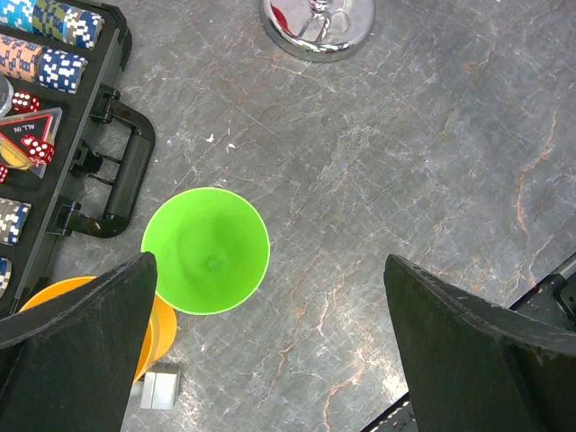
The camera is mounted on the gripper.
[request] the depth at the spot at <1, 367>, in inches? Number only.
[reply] 2.5
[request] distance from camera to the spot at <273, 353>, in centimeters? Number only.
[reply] 40.1
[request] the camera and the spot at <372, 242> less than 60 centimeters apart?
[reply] yes
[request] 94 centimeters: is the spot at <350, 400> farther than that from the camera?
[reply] no
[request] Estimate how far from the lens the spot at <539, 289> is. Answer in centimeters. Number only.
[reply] 46.3
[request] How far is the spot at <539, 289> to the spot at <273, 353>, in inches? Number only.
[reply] 12.7
